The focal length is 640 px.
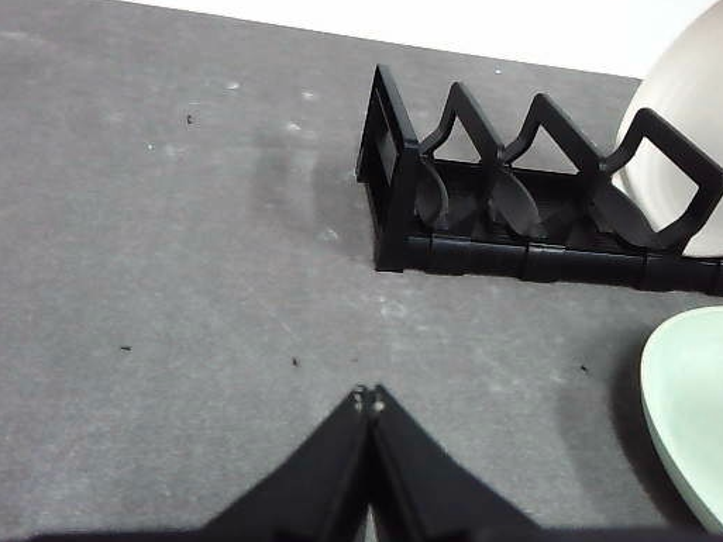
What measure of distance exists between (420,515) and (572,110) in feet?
2.060

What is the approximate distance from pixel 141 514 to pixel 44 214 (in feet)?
0.637

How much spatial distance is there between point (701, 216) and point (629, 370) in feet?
0.366

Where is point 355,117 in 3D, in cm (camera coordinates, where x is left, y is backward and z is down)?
(0.5, -53.1, -12.7)

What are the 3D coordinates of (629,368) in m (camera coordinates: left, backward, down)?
(-0.138, -0.328, 0.050)

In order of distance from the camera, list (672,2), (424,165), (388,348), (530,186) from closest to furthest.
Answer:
(388,348) < (424,165) < (530,186) < (672,2)

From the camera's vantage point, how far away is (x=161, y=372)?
27.1 cm

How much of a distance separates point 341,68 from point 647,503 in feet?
1.589

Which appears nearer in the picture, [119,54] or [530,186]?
[530,186]

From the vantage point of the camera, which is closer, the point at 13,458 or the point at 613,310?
the point at 13,458

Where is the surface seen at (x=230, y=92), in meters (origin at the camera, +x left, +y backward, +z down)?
(0.107, -0.525, -0.146)

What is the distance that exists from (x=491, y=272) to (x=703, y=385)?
0.402ft

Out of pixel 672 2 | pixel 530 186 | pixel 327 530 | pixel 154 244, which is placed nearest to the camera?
pixel 327 530

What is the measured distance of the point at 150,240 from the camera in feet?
1.131

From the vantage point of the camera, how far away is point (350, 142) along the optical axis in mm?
488

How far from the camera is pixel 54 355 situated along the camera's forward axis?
269mm

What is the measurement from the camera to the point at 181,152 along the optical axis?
1.404 ft

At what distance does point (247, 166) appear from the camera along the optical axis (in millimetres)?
430

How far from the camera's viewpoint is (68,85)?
480 millimetres

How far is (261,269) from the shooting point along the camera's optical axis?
0.341m

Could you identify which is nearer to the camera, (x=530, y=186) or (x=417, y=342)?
(x=417, y=342)

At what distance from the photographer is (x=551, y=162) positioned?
0.529 meters

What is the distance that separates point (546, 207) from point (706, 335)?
147 millimetres
